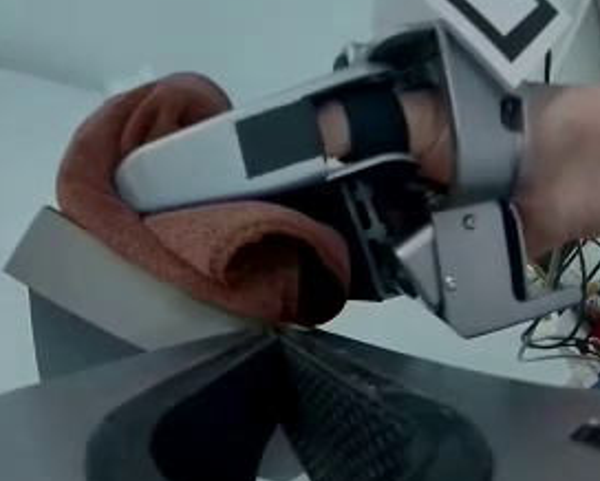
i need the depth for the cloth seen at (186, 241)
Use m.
I'd estimate 0.117 m.
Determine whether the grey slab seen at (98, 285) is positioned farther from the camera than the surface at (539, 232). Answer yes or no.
no
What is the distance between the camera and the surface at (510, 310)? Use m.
0.134 m or so.
